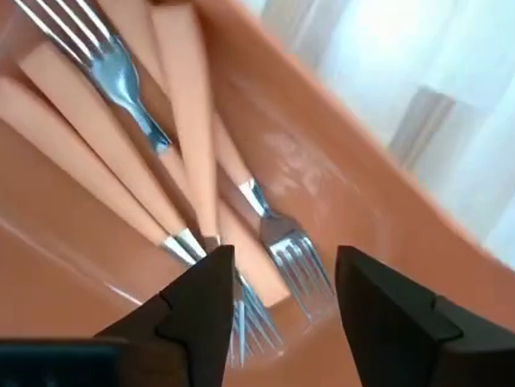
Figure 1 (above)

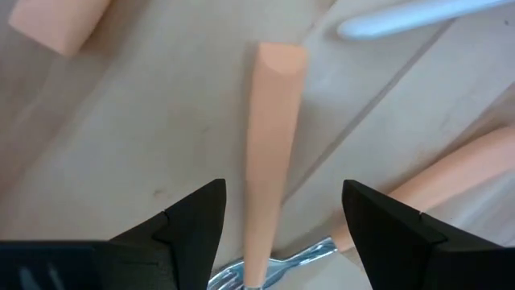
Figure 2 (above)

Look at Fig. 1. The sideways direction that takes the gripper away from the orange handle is right.
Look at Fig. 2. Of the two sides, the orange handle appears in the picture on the right.
